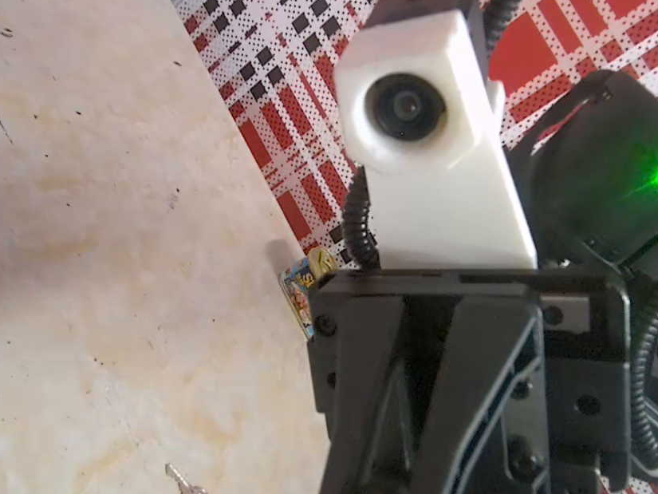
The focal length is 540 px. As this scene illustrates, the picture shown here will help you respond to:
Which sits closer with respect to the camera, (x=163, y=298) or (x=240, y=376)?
(x=163, y=298)

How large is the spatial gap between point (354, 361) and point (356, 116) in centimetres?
6.3

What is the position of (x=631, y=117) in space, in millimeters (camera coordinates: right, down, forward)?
(112, -45, 201)

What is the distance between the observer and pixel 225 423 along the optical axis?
1.468 ft

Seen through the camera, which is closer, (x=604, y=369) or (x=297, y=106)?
(x=604, y=369)

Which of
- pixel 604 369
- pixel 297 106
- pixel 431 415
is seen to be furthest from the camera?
pixel 297 106

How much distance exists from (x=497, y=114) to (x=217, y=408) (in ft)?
1.194

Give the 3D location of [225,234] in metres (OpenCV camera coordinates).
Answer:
(-0.111, -0.013, 0.575)

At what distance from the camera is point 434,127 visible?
0.138 metres

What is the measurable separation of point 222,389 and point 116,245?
0.144m

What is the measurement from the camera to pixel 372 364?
14.7 cm

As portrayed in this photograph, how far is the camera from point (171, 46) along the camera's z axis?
66.4cm

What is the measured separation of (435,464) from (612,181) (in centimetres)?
13.7

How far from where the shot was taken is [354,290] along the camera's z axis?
173 mm

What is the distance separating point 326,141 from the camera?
74.0cm

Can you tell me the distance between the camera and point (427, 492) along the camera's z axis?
0.381 ft

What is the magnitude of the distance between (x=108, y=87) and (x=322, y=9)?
0.320 m

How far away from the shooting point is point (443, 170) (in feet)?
0.462

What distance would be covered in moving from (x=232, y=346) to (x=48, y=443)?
0.196m

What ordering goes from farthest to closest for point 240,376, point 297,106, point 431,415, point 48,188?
1. point 297,106
2. point 240,376
3. point 48,188
4. point 431,415

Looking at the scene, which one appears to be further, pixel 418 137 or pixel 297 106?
pixel 297 106

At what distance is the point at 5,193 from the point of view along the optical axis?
375 millimetres

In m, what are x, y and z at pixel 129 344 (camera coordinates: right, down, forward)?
(-0.150, 0.068, 0.404)
